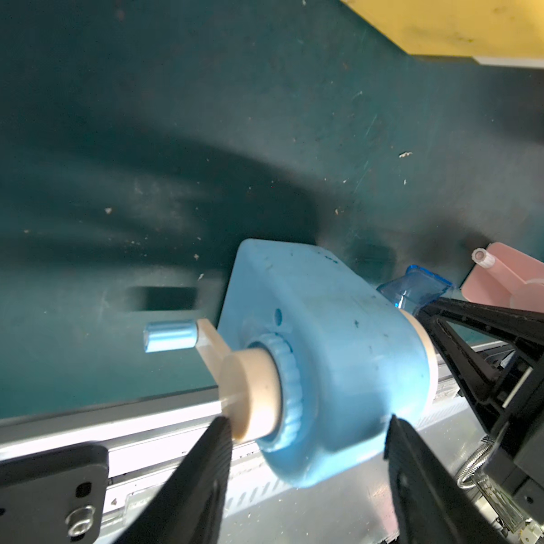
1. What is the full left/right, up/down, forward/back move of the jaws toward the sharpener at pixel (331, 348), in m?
right by 0.006, up by 0.028, forward by 0.007
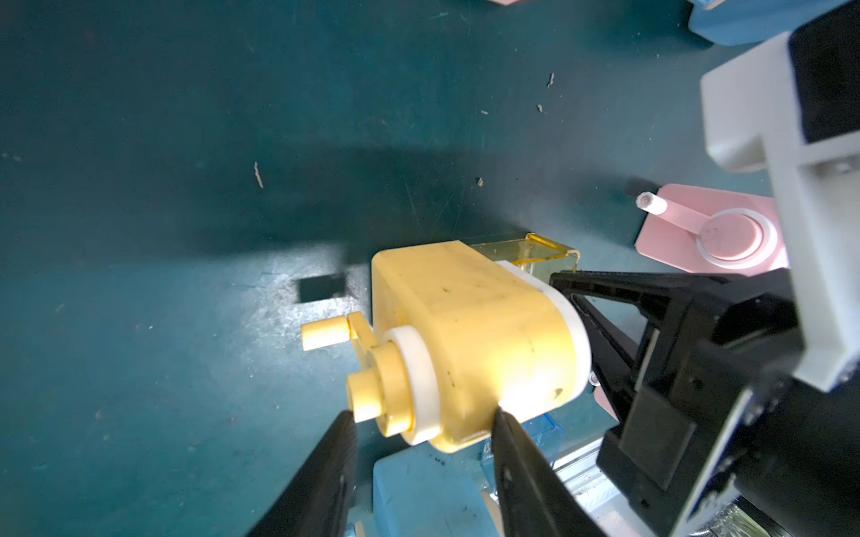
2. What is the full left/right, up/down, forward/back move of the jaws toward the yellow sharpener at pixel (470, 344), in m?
right by 0.013, up by 0.027, forward by 0.008
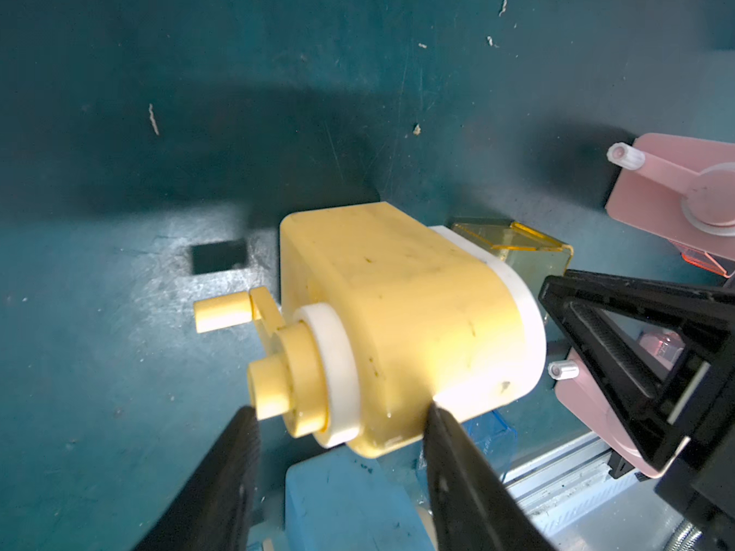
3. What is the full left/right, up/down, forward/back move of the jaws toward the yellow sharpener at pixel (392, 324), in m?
right by 0.012, up by 0.028, forward by 0.008
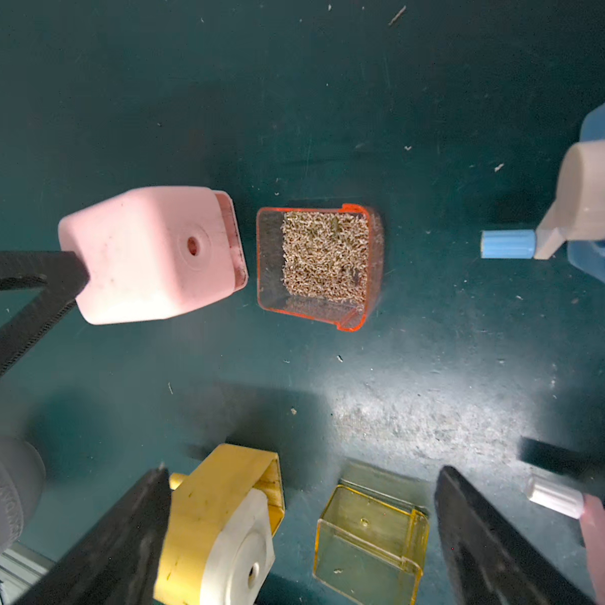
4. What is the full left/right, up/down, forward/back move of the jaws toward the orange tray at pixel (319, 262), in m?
right by 0.016, up by 0.022, forward by 0.113
